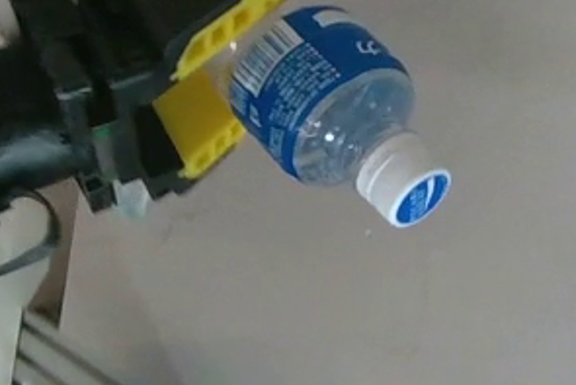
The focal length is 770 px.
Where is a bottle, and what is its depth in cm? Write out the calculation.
Location: (325, 110)
Endpoints: (262, 26), (428, 215)
Size in pixels = √((428 − 262)² + (215 − 26)²) = 252 px
Actual size ≈ 10.0 cm
Depth = focal length × actual size / size in pixels = 770 × 10.0 / 252 = 30.6 cm
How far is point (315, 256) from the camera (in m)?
0.48
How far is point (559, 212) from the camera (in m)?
0.37
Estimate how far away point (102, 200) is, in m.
0.31
